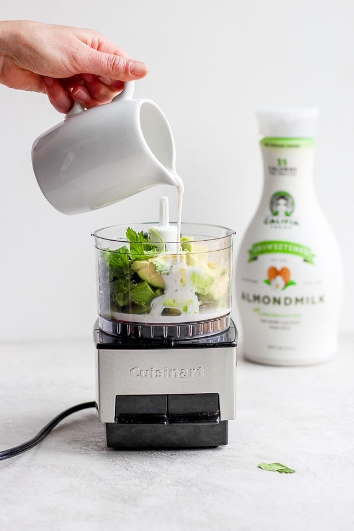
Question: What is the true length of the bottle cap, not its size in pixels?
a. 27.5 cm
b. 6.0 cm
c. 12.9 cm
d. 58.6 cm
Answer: b.

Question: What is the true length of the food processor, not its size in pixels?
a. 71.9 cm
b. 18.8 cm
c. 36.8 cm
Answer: b.

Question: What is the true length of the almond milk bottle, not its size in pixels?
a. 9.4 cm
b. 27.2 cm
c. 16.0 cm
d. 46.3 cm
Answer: b.

